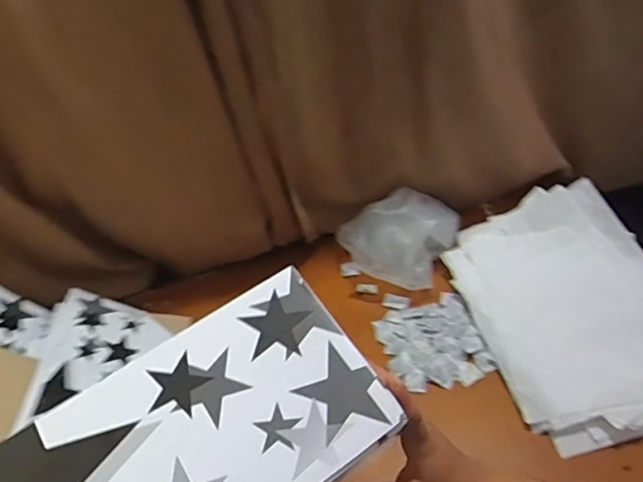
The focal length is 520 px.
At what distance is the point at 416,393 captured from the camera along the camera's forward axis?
0.755 m

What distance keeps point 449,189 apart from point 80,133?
0.662 meters

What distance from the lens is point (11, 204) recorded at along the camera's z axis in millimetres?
801

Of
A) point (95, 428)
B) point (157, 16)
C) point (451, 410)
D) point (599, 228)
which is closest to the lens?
point (95, 428)

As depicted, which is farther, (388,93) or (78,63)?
(388,93)

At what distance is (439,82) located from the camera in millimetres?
827

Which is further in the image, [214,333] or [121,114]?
[121,114]

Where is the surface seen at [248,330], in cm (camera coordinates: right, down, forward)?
(-5.3, 6.5, 38.3)

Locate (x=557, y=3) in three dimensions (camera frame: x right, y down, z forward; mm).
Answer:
(416, -418, 913)

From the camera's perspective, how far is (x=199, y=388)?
36.4cm

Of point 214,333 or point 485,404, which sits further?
point 485,404

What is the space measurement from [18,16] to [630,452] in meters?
0.904

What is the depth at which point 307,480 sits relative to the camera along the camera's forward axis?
328 mm

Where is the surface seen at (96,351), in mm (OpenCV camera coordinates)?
(-353, 174, 832)

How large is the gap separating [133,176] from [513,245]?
0.639 meters

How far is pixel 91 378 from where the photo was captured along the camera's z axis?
80.1 cm

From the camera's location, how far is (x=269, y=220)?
0.948 meters

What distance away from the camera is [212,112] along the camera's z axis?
76.1 centimetres

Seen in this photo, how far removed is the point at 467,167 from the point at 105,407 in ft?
2.628

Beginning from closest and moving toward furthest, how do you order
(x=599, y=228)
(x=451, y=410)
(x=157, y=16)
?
(x=157, y=16) → (x=451, y=410) → (x=599, y=228)

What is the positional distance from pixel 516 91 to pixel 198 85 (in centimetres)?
51.0

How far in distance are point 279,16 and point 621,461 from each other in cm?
73.7

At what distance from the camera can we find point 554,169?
99.2 centimetres
